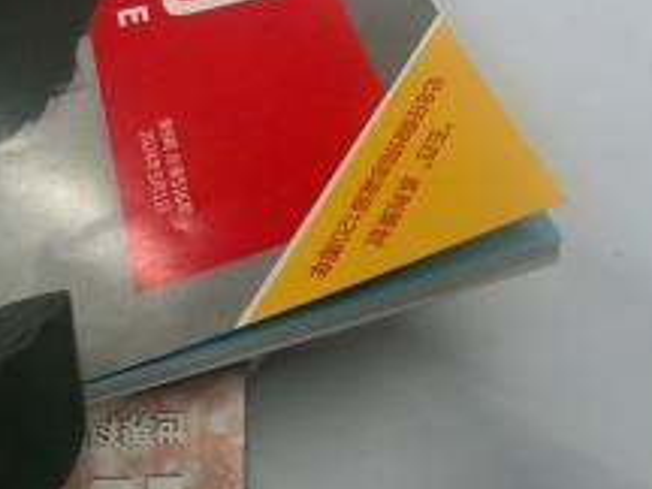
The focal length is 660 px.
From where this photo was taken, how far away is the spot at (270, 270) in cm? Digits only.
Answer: 10.7
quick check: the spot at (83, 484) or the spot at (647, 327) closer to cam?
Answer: spot at (83, 484)
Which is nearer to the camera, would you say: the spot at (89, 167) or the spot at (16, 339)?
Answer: spot at (16, 339)
